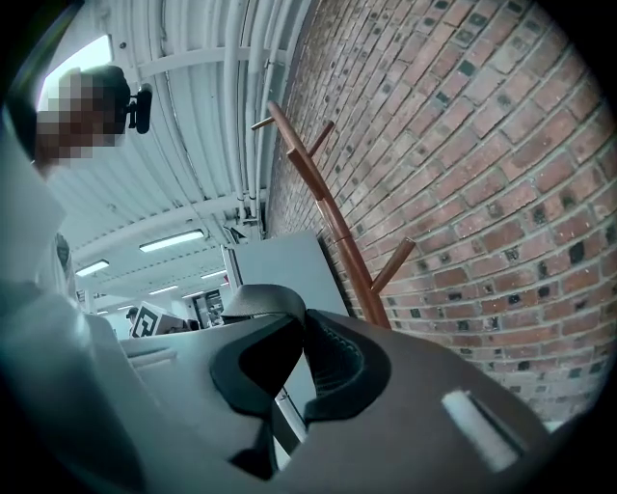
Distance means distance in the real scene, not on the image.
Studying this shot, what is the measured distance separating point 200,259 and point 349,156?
4.639 meters

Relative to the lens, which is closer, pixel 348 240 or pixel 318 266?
pixel 348 240

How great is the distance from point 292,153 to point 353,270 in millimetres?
185

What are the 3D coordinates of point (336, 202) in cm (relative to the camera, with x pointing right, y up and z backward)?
(14.6, 21.1, -72.4)

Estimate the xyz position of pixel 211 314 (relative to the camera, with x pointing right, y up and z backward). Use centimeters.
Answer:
(-382.3, -279.8, -477.4)

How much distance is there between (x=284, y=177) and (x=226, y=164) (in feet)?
3.437

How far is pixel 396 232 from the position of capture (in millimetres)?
466

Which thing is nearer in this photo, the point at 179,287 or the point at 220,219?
the point at 220,219

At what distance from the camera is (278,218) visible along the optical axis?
1924mm

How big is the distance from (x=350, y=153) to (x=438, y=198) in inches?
15.24

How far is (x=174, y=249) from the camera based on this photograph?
2.857 meters

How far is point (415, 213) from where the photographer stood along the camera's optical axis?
38.6 centimetres

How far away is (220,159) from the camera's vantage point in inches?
60.96

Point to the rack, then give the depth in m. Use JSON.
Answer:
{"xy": [327, 218], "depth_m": 0.231}

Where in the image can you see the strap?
(263, 300)

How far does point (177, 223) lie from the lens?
6.897 ft

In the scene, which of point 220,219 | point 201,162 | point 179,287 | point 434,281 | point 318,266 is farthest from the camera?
point 179,287

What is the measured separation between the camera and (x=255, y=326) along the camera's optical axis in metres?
0.077

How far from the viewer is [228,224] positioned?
9.034 ft
